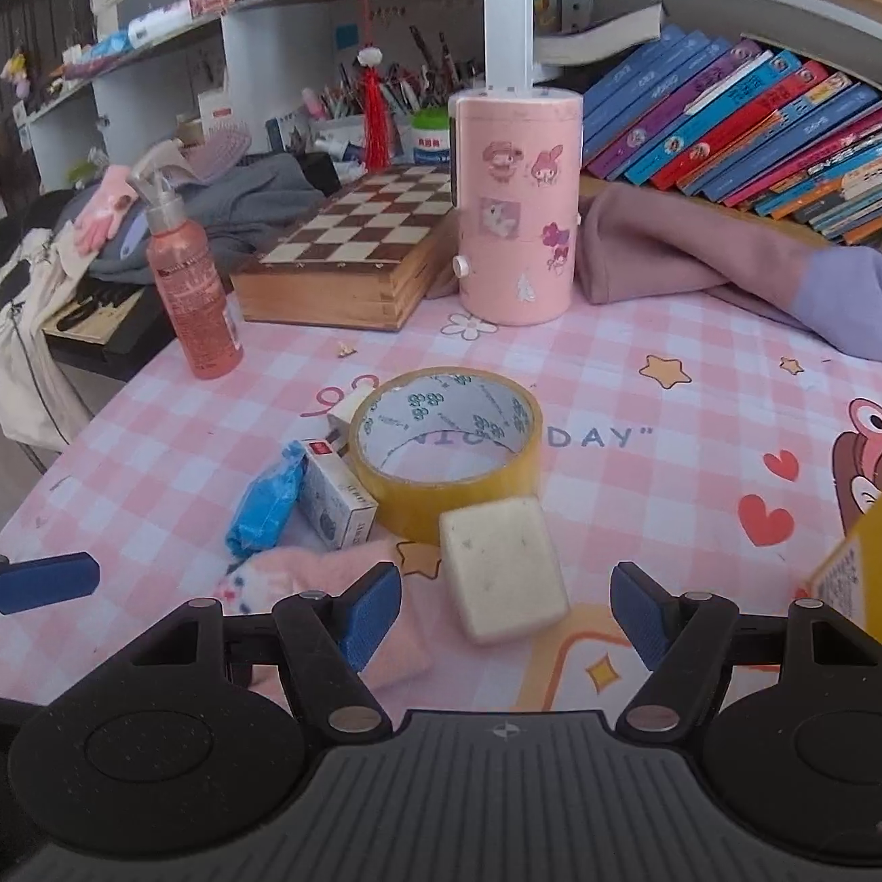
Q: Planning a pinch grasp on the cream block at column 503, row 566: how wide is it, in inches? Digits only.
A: 1.8
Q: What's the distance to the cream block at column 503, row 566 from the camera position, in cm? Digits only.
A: 19.1
